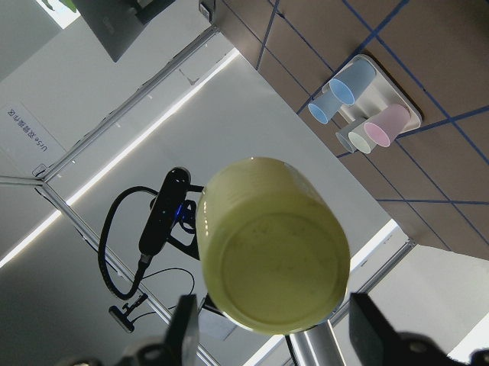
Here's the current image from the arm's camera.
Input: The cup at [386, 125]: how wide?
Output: 6.5 cm.
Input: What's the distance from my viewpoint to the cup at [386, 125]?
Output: 80.4 cm.
